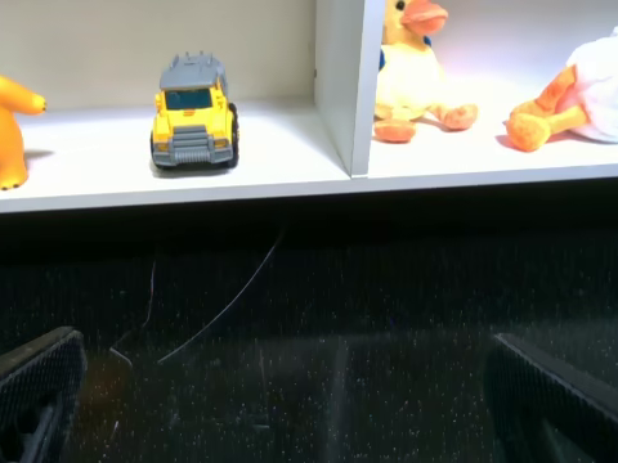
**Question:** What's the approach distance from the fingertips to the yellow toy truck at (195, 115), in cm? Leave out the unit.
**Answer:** 22.0

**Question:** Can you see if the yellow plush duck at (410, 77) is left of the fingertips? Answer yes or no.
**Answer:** No.

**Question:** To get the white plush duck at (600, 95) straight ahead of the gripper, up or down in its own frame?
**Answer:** up

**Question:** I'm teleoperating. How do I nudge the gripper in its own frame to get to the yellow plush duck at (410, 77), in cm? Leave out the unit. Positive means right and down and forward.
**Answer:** [11.0, -3.4, 31.3]

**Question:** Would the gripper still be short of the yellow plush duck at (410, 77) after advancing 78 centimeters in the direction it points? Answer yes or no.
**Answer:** No.

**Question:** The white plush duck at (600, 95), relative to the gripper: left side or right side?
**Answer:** right

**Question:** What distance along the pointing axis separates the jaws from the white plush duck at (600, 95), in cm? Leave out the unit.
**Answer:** 25.8

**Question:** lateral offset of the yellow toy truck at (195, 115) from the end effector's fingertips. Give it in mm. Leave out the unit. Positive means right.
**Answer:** -57

